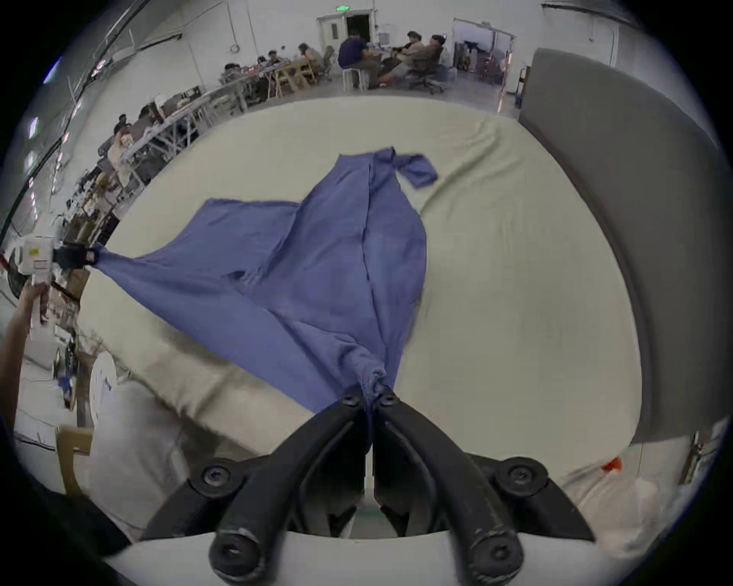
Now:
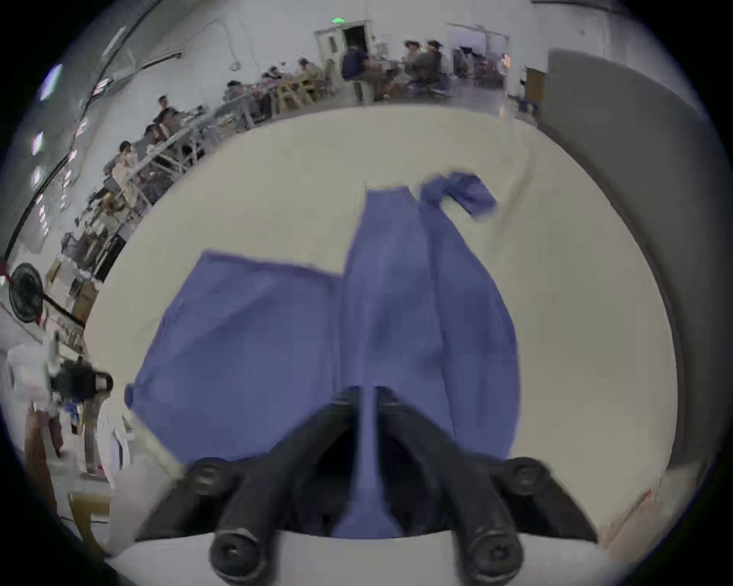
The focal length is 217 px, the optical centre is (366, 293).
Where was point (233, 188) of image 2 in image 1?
[225, 160]
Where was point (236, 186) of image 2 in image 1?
[228, 158]
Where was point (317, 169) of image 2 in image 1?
[296, 143]
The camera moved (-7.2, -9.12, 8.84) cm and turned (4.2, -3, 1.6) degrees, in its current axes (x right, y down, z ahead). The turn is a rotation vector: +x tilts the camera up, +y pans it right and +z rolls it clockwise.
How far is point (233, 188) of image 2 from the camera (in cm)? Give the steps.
In image 1: (225, 160)
Lens distortion: too large to triangulate
Depth by eye ≈ 53.5 cm
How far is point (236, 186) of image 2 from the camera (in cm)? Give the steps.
In image 1: (228, 158)
Lens distortion: too large to triangulate
Depth by eye ≈ 53.7 cm
